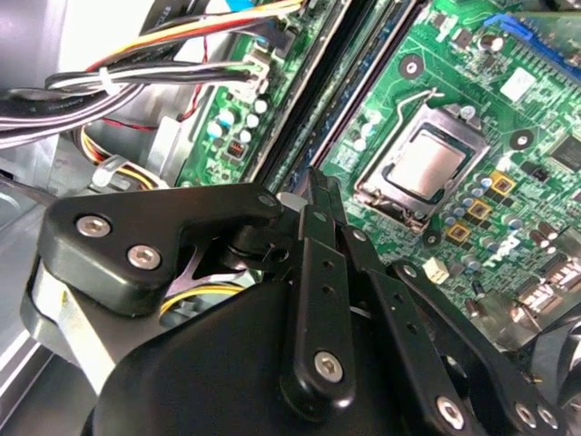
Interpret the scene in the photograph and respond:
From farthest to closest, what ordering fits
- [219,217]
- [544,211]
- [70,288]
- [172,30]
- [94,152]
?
[544,211]
[94,152]
[172,30]
[219,217]
[70,288]

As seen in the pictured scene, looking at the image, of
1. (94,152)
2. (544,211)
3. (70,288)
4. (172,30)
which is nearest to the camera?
(70,288)

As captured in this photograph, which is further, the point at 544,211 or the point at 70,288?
the point at 544,211

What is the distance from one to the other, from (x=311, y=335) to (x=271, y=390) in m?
0.012

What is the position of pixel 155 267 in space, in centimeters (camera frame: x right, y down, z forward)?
(-2.7, 1.1, 7.3)

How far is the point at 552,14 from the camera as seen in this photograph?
127 millimetres

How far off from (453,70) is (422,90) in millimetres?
17

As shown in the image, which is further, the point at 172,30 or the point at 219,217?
the point at 172,30

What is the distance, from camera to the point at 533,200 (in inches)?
8.31

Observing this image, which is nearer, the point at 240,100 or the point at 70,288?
the point at 70,288

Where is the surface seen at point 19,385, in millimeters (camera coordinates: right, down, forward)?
(-122, 77, 160)

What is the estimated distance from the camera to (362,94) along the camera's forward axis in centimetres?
18.2

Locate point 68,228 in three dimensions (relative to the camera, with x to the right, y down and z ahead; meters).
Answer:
(-0.044, 0.003, 0.071)

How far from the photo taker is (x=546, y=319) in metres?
0.235

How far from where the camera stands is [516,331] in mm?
225

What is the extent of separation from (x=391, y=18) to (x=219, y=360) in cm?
16.2

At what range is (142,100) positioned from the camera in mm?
206

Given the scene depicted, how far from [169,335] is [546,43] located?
19.0cm

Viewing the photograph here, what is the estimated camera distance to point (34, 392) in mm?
183

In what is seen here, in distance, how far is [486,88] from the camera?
0.180 metres

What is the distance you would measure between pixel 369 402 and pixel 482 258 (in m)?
0.198

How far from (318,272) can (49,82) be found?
0.124 metres

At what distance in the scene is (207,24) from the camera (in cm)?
12.6
